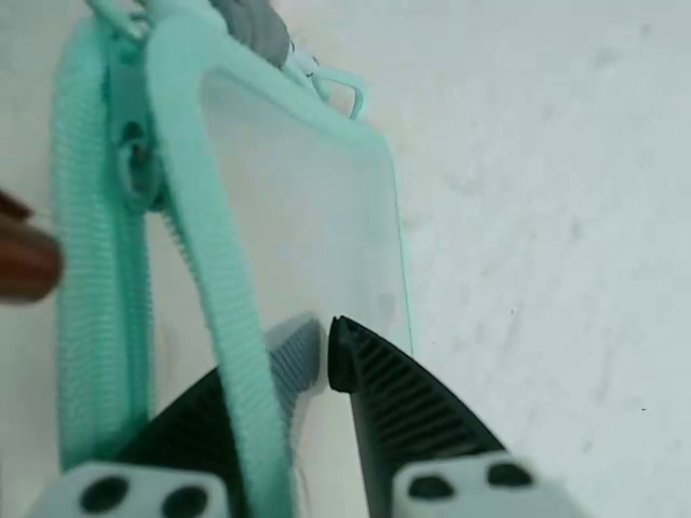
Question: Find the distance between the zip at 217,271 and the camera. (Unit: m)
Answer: The scene depth at the zip at 217,271 is 0.072 m.

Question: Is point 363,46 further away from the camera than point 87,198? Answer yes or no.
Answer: Yes

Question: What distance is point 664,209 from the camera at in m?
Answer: Point 664,209 sits 0.285 m from the camera.

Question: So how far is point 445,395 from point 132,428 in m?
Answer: distance from point 445,395 to point 132,428 is roughly 0.048 m

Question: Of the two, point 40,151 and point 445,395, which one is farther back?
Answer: Given point 40,151 and point 445,395, the farther one from the lens is point 40,151.

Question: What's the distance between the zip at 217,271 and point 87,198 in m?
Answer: The straight-line distance between the zip at 217,271 and point 87,198 is 0.021 m.

